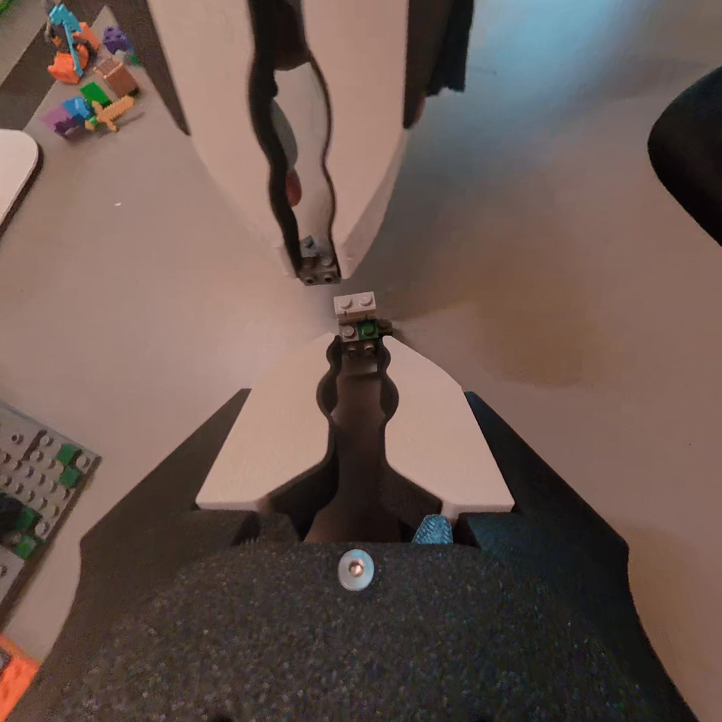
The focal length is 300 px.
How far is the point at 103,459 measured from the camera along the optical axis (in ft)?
0.49

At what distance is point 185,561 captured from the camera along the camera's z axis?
0.05 meters

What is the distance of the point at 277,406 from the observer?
0.09m

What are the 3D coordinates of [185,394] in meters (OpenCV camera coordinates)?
(-0.090, 0.017, 0.155)

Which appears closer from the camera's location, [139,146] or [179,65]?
[179,65]

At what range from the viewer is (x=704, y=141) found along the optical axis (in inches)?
5.61

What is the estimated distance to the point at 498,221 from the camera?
161mm

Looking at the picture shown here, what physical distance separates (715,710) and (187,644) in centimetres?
17.8

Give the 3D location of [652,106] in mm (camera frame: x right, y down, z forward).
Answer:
(162, -142, 169)

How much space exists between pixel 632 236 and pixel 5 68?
0.46 meters

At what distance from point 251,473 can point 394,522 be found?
0.280 feet

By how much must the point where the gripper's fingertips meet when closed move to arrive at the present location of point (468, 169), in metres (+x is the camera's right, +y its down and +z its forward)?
(0.062, -0.099, 0.028)

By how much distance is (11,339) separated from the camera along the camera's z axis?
0.17 meters

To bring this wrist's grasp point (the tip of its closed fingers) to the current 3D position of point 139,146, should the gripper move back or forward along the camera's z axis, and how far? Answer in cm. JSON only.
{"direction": "forward", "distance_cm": 5.9}

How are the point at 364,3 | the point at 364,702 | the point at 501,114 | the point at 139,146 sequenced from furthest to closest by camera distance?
the point at 139,146 → the point at 501,114 → the point at 364,3 → the point at 364,702

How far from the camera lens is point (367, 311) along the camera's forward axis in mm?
118

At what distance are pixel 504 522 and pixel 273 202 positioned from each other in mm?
115

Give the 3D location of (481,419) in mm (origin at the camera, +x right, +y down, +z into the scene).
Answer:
(34, 16, 84)

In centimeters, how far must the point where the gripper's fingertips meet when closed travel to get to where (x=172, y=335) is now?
10.3

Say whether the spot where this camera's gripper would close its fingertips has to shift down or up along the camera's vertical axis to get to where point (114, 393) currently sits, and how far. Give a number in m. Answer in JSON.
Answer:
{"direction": "down", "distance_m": 0.026}

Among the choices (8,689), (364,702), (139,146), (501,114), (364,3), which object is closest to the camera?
(364,702)

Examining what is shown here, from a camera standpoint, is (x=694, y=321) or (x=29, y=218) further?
(x=29, y=218)

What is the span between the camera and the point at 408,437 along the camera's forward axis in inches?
3.08

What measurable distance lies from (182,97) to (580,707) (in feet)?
0.50

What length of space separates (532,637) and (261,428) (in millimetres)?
66

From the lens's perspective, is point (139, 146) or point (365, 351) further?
point (139, 146)

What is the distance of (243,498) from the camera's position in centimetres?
6.3
